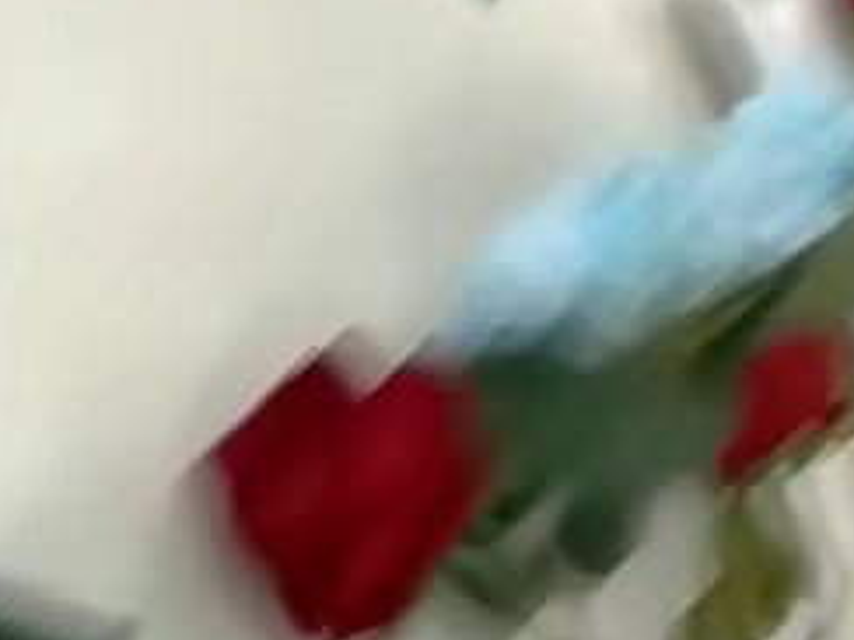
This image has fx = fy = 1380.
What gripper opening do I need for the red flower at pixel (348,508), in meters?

0.08 m

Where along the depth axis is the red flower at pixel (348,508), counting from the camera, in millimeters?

383 mm

